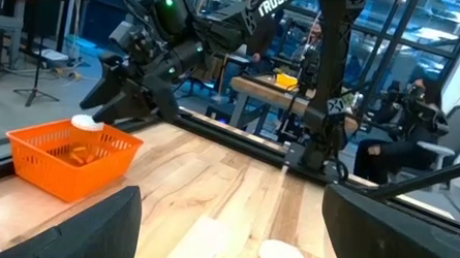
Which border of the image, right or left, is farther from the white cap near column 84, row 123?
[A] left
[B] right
[B]
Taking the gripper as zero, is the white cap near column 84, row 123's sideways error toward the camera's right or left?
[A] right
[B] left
[B]
